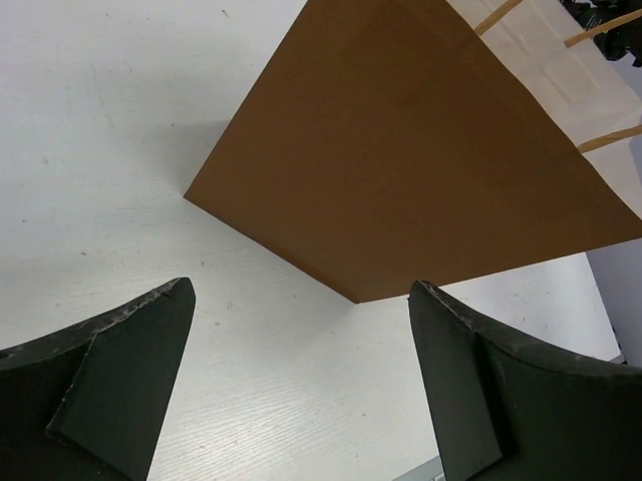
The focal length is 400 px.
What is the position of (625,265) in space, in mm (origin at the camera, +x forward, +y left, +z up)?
(684, -548, -37)

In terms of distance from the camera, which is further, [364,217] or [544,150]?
[364,217]

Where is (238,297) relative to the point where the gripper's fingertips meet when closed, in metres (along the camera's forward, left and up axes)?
(0.215, 0.064, -0.032)

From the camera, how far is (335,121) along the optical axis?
22.7cm

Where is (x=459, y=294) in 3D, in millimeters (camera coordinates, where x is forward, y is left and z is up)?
(504, -188, -64)

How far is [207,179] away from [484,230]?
0.702 feet

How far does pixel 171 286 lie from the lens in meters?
0.132

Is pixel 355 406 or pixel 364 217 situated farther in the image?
pixel 355 406

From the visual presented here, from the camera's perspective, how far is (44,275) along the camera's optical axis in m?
0.295

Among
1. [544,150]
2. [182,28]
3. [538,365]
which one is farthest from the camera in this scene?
[182,28]

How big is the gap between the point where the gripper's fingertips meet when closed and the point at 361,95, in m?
0.116

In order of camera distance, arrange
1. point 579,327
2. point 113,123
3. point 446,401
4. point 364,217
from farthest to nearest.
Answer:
point 579,327
point 113,123
point 364,217
point 446,401

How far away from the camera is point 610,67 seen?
242 millimetres

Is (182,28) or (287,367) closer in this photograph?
(287,367)

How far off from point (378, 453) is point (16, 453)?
0.386m

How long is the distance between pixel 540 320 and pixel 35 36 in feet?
2.251

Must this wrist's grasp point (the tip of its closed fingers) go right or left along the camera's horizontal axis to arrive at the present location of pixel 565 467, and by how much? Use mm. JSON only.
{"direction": "right", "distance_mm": 45}

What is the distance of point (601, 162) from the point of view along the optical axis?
195 millimetres

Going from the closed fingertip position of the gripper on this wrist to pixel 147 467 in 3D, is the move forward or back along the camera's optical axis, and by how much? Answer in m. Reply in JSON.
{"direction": "back", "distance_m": 0.037}

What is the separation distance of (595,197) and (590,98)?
72mm

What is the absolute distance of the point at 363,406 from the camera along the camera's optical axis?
0.397 m

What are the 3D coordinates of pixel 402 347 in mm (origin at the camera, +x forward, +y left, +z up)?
(440, -100, -115)

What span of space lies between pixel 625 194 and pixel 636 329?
0.654 metres

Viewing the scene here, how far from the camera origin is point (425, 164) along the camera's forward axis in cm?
22.8

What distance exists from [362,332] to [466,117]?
0.900ft

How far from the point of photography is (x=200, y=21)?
0.424 m

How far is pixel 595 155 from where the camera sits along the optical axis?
19.4 centimetres
